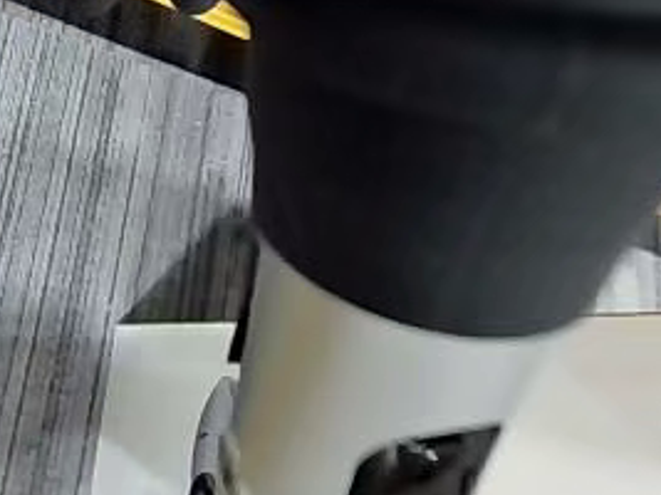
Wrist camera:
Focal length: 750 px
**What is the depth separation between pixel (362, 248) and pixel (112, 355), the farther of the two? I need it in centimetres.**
56.6

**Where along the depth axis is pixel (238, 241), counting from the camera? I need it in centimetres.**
73.6

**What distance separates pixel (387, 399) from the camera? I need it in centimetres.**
9.3

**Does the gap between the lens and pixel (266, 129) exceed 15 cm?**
no

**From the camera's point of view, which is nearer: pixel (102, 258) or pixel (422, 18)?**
pixel (422, 18)

